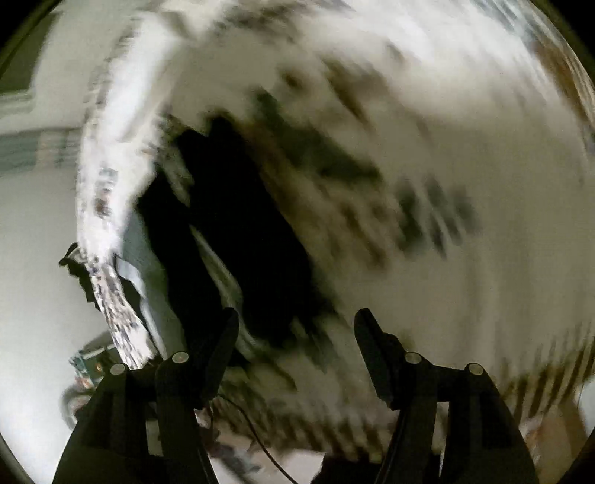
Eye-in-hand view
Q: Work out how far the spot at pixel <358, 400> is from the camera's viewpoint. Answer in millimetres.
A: 207 millimetres
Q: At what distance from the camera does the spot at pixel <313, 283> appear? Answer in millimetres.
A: 210 millimetres
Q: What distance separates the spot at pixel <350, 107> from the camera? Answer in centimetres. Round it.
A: 17 centimetres
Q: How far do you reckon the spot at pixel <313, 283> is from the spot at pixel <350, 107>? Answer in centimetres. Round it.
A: 16 centimetres
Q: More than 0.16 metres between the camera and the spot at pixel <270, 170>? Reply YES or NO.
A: YES
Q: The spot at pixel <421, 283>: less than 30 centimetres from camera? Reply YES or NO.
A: YES
